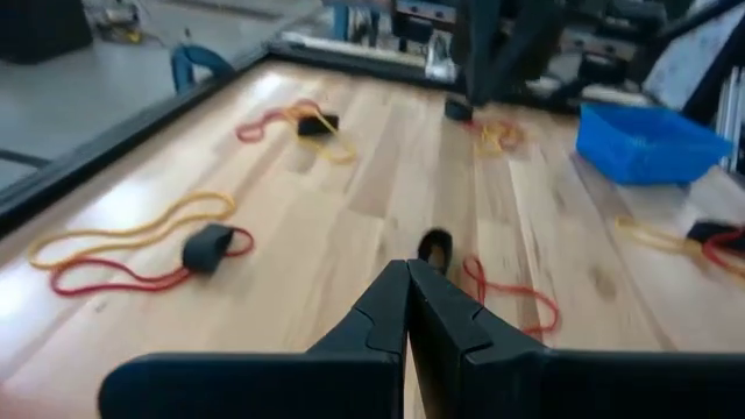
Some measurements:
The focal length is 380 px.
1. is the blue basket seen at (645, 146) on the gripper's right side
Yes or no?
Yes
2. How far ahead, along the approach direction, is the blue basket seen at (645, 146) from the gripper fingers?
Moving straight along its axis, the tool tip reaches the level of the blue basket seen at (645, 146) after 0.332m.
